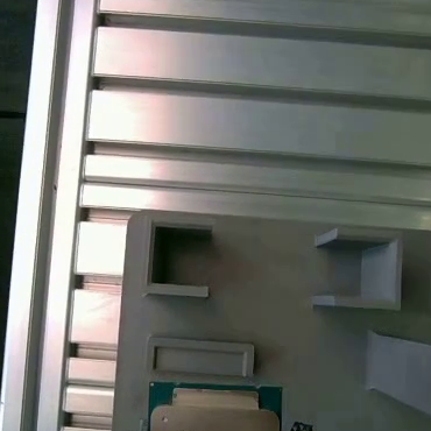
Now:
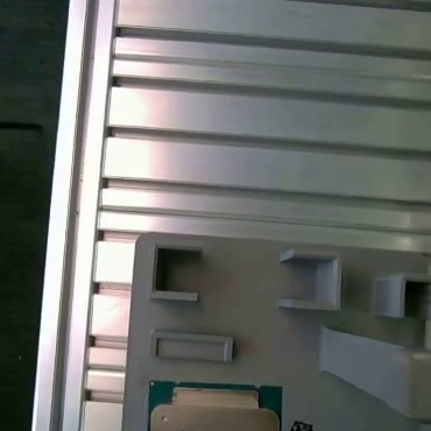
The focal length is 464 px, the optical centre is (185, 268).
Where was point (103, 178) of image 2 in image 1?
[86, 142]
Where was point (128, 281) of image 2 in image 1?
[119, 272]
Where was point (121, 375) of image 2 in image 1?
[109, 393]
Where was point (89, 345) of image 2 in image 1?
[68, 354]
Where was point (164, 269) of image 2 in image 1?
[165, 257]
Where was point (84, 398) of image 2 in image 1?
[62, 423]
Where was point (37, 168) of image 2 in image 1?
hidden
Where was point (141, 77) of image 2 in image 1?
[134, 14]
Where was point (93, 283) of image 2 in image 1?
[75, 275]
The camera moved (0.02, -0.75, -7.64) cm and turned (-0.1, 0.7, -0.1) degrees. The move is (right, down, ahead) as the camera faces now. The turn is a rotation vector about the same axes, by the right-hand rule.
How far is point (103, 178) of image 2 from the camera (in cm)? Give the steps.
In image 1: (86, 142)
Lens distortion: small
With the camera's turn undone = (86, 142) rotated by (0.1, -0.7, 0.1) degrees = (80, 141)
Parallax in y = 141 - 178 = -37 px
Pixels from centre = 141 - 268 = -127 px
Depth = (focal length * move down - pixels from centre * move ahead) / parallax = (464 * (-0.75) - (-127) * (-7.64)) / (-37) = (-348 - 970.28) / (-37) = -1318.28 / (-37) = 35.6 cm
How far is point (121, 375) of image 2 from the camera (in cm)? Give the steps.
In image 1: (109, 393)
Lens distortion: small
With the camera's turn undone = (109, 393) rotated by (0.1, -0.7, 0.1) degrees = (103, 392)
Parallax in x = 103 - 121 = -18 px
Pixels from centre = 103 - 185 = -82 px
Depth = (focal length * move right - pixels from centre * move ahead) / parallax = (464 * 0.02 - (-82) * (-7.64)) / (-18) = (9.28 - 626.48) / (-18) = -617.2 / (-18) = 34.3 cm
